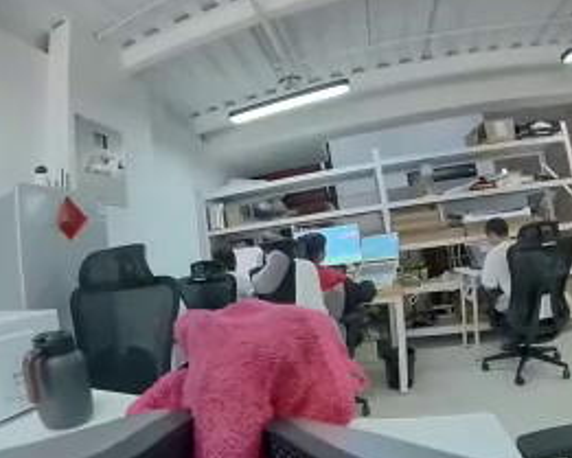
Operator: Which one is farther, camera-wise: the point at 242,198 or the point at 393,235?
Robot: That's the point at 242,198.
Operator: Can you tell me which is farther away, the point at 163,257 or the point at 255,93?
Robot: The point at 255,93.
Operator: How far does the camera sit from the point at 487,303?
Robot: It's about 7.7 feet away.
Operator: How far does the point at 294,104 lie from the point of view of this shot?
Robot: The point at 294,104 sits about 9.6 feet away.
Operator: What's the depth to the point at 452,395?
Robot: Roughly 6.4 feet from the viewpoint.
